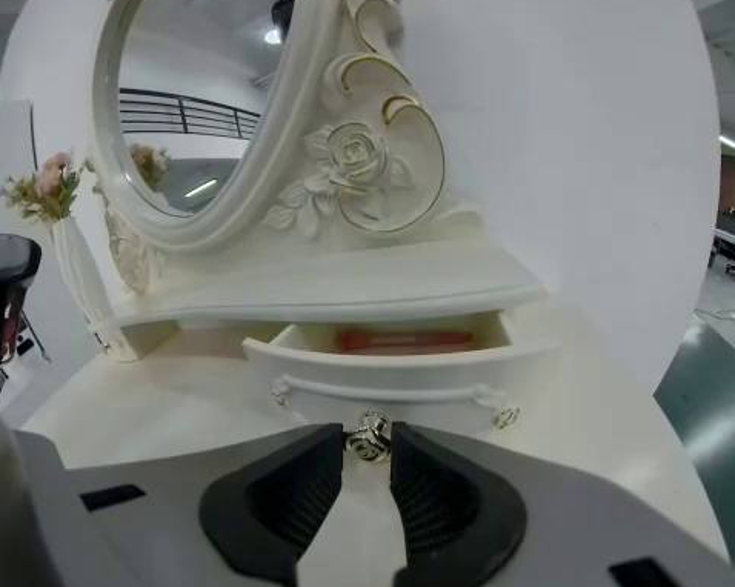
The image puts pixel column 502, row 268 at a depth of 14.7 cm.
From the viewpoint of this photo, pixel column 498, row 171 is 21.9 cm away.
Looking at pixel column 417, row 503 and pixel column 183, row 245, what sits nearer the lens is pixel column 417, row 503.
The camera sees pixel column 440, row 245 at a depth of 22.9 cm.
